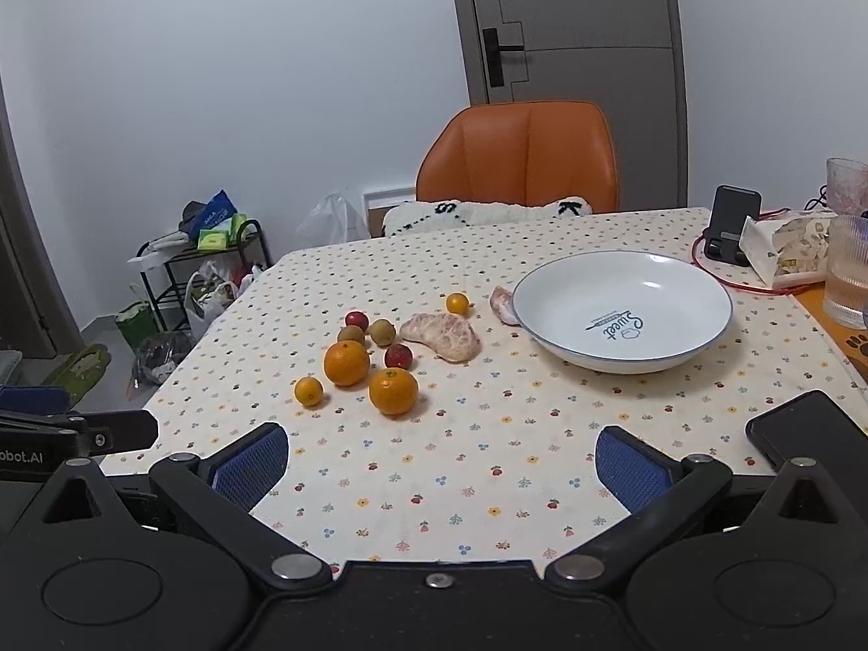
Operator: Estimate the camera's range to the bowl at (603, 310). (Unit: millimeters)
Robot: 464 millimeters
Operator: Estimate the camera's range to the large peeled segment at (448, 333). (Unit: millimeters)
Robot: 451 millimeters
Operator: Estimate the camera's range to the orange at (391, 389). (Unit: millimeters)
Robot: 371 millimeters
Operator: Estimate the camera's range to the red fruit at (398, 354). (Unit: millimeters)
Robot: 431 millimeters
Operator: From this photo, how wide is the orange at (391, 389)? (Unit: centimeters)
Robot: 3.8 centimeters
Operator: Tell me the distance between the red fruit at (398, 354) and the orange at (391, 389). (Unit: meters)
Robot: 0.064 meters
